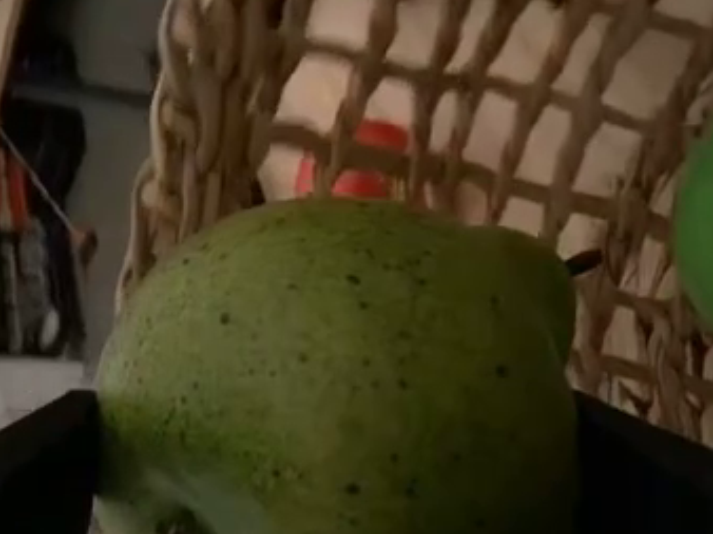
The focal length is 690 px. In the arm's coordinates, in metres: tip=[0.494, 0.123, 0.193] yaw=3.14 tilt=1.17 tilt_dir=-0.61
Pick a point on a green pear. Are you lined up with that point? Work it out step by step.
Green pear: pixel (332, 418)
Spot straight below the gripper: (336, 427)
Error right in the image ≈ 0.027 m
Error up in the image ≈ 0.000 m
Image right, in the arm's axes = (cos(yaw), sin(yaw)) = (cos(3.14), sin(3.14)) = (-1.000, 0.002)
Image up, in the arm's axes = (-sin(yaw), cos(yaw)) = (-0.002, -1.000)
Move = error right × image right + error up × image up = 0.027 × (-1.000, 0.002) + 0.000 × (-0.002, -1.000) = (-0.027, 0.000) m
Target = tip + move = (0.494, 0.123) + (-0.027, 0.000) = (0.467, 0.123) m
Distance to move = √((-0.027)² + 0.000²) = 0.027 m
Lined up (within 0.02 m)? 0.027 ≥ 0.02, so no
